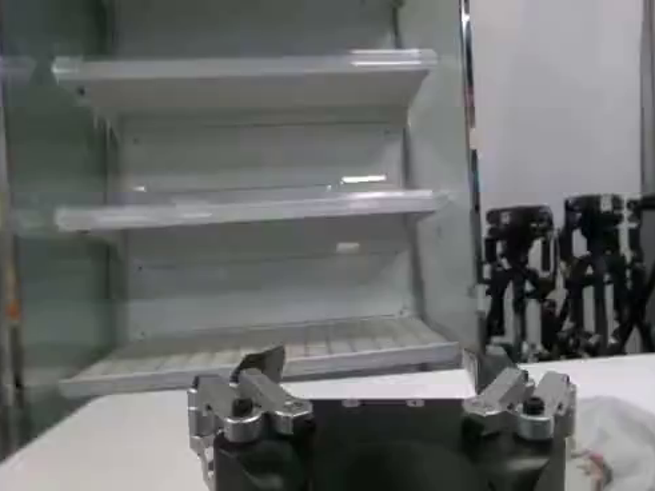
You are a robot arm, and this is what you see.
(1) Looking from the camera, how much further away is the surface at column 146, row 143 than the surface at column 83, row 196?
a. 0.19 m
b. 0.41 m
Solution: a.
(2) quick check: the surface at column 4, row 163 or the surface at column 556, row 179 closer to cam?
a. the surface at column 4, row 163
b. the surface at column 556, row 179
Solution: a.
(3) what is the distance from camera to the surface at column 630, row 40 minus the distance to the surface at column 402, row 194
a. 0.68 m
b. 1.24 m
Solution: a.
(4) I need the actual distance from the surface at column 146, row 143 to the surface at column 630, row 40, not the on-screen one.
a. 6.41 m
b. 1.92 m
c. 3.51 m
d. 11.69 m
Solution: b.
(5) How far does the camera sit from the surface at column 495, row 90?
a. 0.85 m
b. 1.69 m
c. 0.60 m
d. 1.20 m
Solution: b.
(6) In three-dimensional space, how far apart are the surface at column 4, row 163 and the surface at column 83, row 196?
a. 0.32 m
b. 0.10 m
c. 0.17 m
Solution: a.
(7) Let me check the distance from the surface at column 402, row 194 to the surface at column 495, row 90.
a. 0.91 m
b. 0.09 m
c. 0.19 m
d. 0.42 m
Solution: a.
